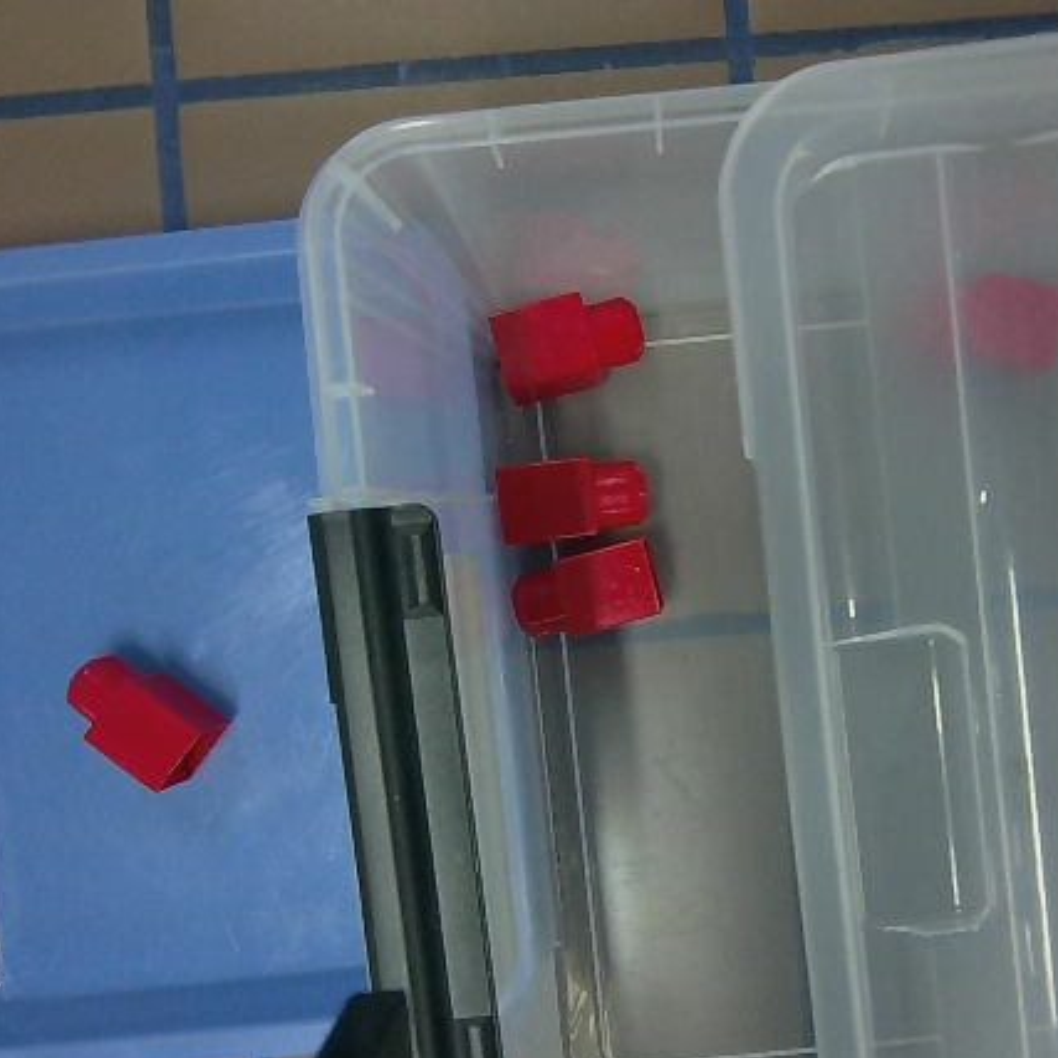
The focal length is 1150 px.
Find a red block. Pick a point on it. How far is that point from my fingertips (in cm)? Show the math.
Where the fingertips would meet: at (755, 1011), depth ≈ 16.0 cm
Red block: at (154, 729), depth ≈ 45.7 cm
Forward = object depth - fingertip depth = 45.7 - 16.0 = 29.7 cm
Right of the fingertips ≈ -21.6 cm
Down from the fingertips ≈ -0.6 cm
Straight-line distance = √(forward² + right² + down²) = √(29.7² + (-21.6)² + (-0.6)²) = 36.7 cm
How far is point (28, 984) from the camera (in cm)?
49.0
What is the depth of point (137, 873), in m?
0.488
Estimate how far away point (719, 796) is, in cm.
48.3
